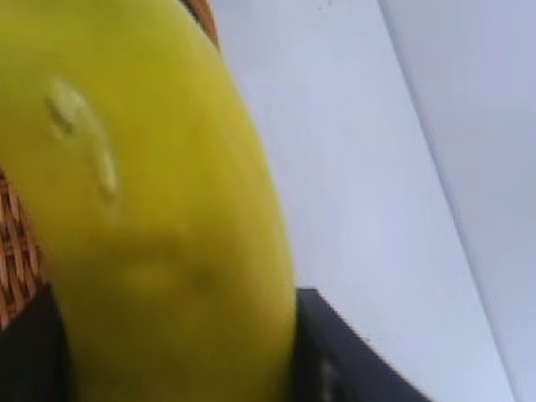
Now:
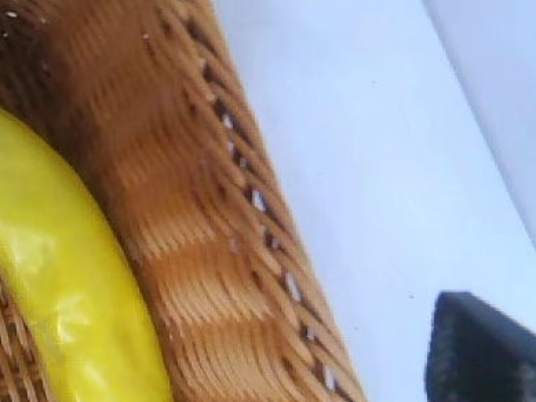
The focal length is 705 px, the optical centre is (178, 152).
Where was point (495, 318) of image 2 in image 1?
on the gripper
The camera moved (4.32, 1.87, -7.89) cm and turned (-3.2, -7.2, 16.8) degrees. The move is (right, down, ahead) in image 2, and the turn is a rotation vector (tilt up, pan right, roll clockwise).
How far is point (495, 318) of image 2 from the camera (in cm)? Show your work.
In image 1: it moves with the camera, so can't triangulate
Depth ≈ 10.7 cm
